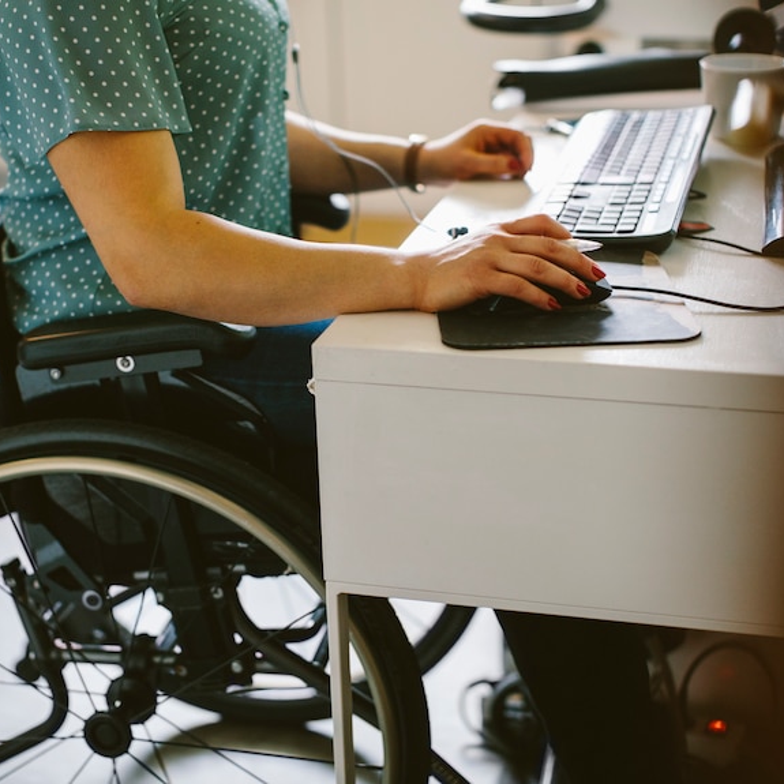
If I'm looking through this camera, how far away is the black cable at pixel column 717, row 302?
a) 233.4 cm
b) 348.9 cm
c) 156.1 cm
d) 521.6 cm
c

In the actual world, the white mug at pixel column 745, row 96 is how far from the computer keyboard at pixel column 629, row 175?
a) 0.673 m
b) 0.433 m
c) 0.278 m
c

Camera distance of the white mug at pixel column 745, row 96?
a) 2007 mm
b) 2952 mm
a

